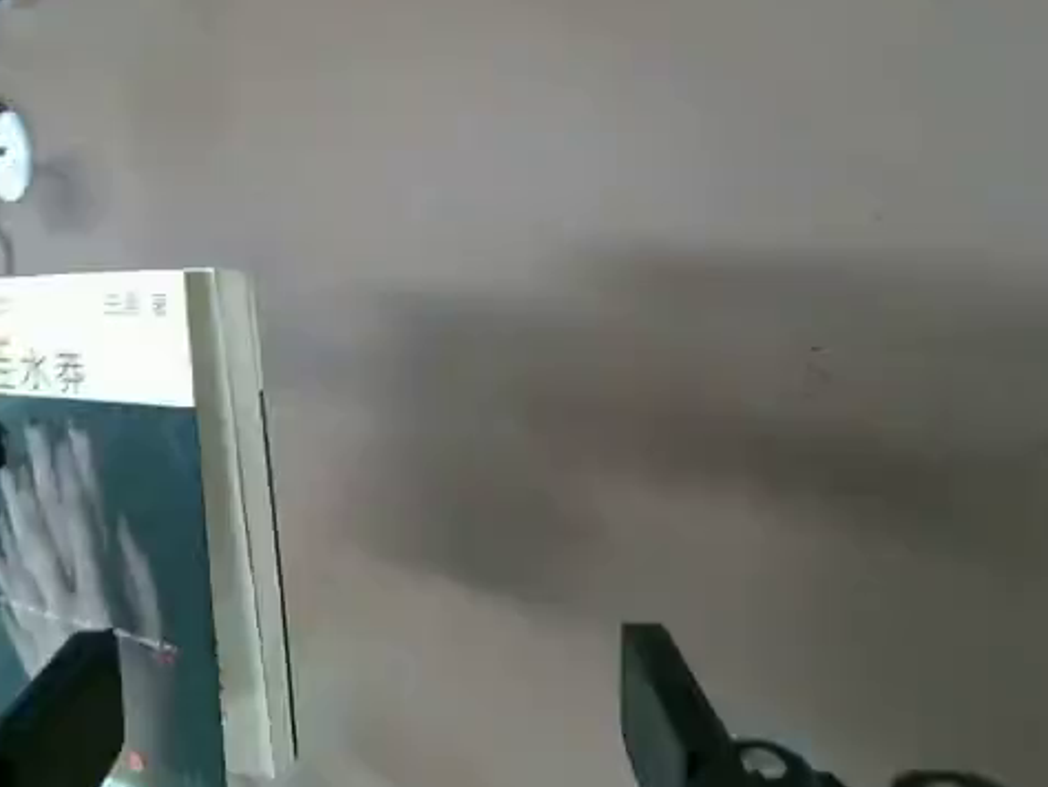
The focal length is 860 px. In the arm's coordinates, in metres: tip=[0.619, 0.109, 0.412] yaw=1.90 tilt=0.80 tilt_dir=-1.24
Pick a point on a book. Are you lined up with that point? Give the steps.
Book: pixel (124, 516)
Where the gripper would land if lowered vertically: (978, 368)
Gap right in the image ~ -0.223 m
Gap up in the image ~ -0.043 m
Image right, in the arm's axes = (cos(yaw), sin(yaw)) = (cos(1.90), sin(1.90)) = (-0.323, 0.946)
Image up, in the arm's axes = (-sin(yaw), cos(yaw)) = (-0.946, -0.323)
Move = gap right * image right + gap up * image up = -0.223 * (-0.323, 0.946) + (-0.043) * (-0.946, -0.323) = (0.113, -0.197) m
New position = tip + move = (0.619, 0.109) + (0.113, -0.197) = (0.732, -0.088) m
Distance to move = sqrt(0.113**2 + (-0.197)**2) = 0.227 m
Lined up (within 0.02 m)? 0.227 >= 0.02, so no
